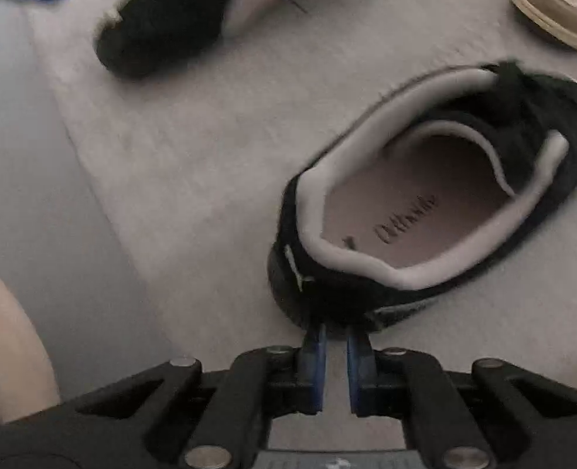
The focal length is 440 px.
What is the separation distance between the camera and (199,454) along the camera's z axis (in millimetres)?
60

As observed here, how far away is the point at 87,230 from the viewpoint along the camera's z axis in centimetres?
25.6

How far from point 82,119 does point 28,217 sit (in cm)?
7.9

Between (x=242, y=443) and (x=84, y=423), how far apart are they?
1.11 inches

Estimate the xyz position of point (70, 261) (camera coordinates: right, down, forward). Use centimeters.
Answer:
(-13.6, 1.7, 24.9)

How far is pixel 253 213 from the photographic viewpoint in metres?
0.250

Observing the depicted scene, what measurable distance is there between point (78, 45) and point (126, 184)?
15.6 cm

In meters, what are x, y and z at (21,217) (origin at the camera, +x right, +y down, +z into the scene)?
(-0.186, -0.010, 0.263)

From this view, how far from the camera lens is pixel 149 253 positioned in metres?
0.246

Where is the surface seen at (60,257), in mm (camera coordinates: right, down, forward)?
(-145, 15, 251)

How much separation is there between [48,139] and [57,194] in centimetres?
4.9

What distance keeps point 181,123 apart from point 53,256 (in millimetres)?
120

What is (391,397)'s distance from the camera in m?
0.090

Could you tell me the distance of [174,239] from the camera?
24.8cm

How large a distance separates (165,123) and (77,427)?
0.798ft

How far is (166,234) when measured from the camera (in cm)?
25.0

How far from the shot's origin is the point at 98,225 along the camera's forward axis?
0.256 meters

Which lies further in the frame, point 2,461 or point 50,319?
point 50,319

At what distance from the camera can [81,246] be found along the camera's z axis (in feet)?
0.826
